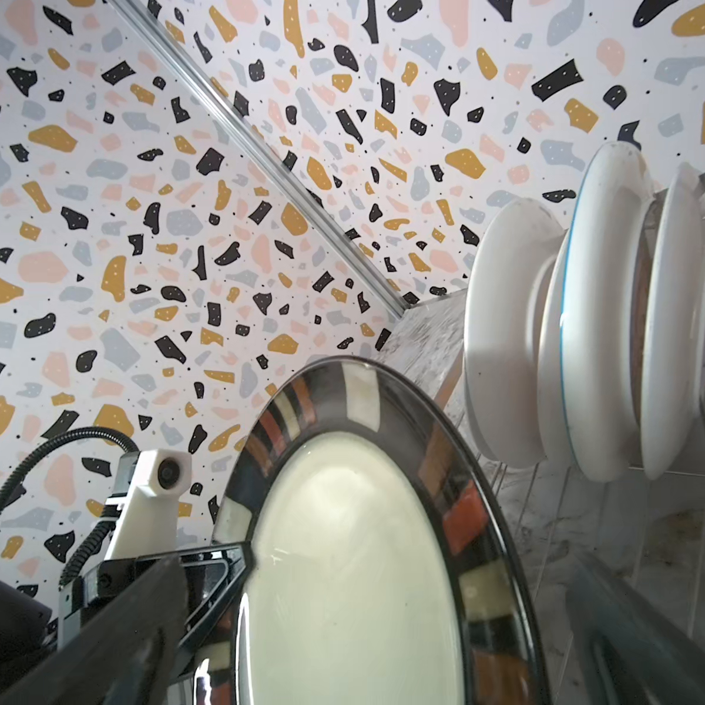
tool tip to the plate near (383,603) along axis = 4 centimeters
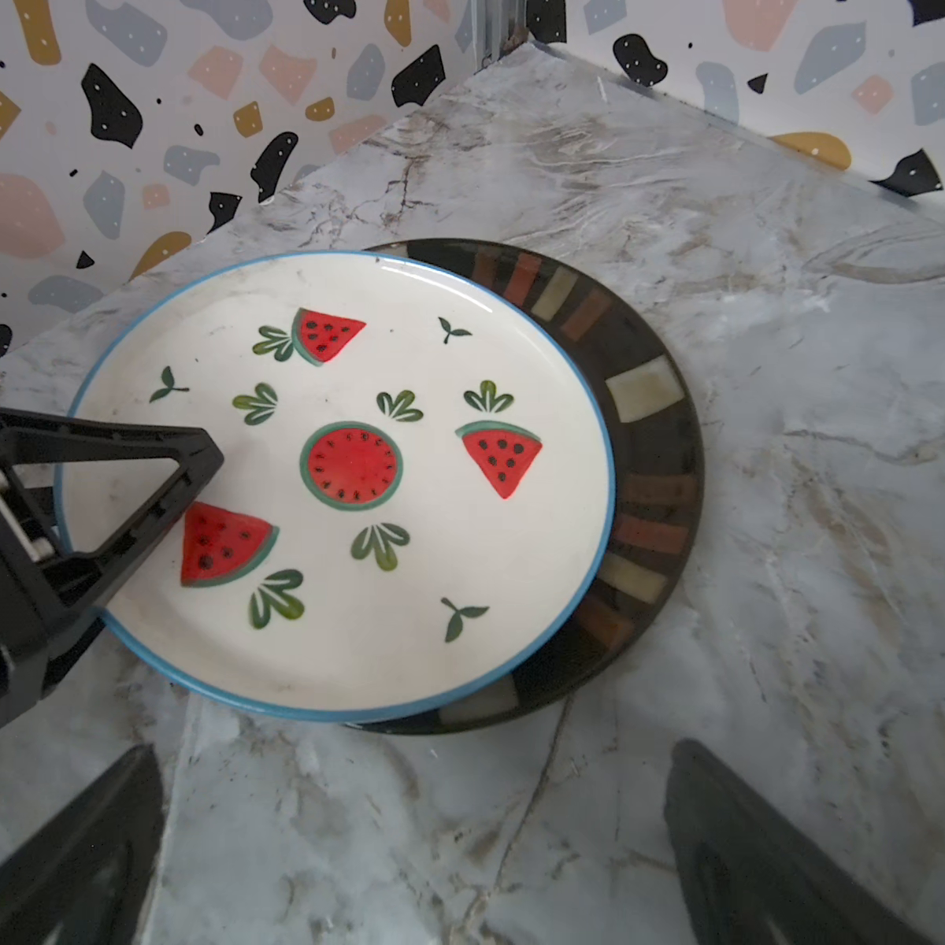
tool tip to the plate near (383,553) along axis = 10 centimeters
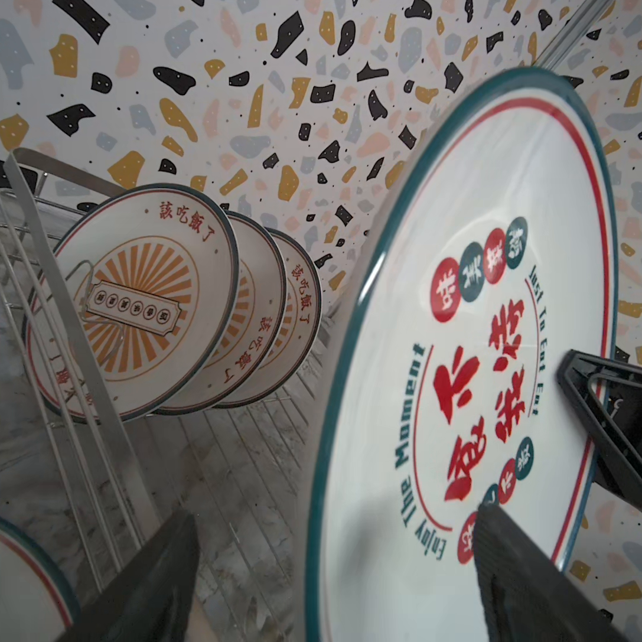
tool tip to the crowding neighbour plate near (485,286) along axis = 7 centimeters
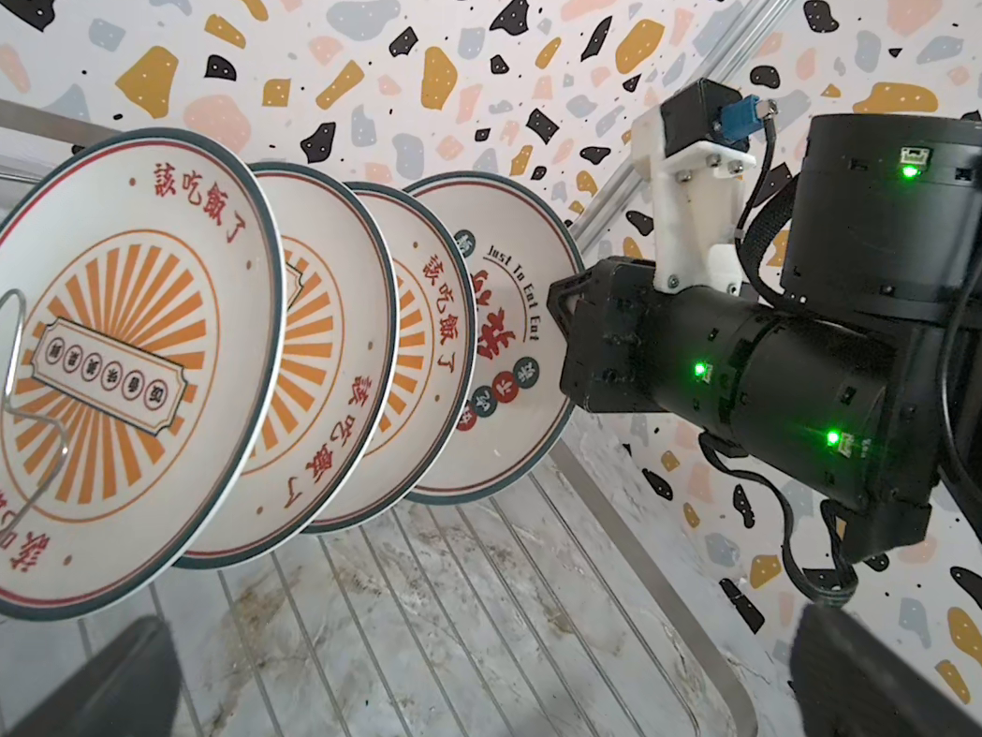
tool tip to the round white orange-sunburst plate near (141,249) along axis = 19 centimeters
